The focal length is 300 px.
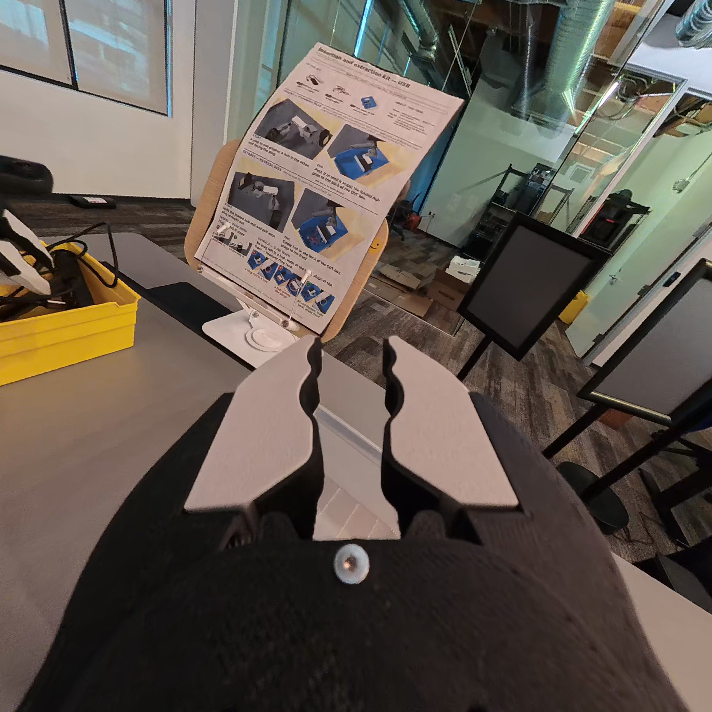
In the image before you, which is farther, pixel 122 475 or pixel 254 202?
pixel 254 202

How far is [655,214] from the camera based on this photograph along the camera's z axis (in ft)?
13.221

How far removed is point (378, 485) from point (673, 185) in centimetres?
590.2

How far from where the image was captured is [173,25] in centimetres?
242.4

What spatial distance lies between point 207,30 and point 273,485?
3890mm

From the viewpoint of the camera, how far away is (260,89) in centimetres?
341.3

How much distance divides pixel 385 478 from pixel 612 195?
635.6cm

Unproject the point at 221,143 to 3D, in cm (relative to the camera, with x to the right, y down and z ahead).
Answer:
(-129.0, -204.1, 286.6)

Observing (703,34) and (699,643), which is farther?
(703,34)

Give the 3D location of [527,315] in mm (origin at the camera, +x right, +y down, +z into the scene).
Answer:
(453, -106, 789)

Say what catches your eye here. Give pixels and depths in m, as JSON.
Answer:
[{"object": "grey table", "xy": [96, 443], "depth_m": 0.378}]

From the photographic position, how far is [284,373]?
4.08 inches

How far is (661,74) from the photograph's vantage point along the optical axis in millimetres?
2473

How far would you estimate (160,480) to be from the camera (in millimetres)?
68

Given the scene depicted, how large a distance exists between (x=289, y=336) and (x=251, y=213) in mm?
266

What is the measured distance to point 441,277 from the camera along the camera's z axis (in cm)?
338.2

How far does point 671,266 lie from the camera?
2.965 meters

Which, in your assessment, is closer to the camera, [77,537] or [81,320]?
[77,537]
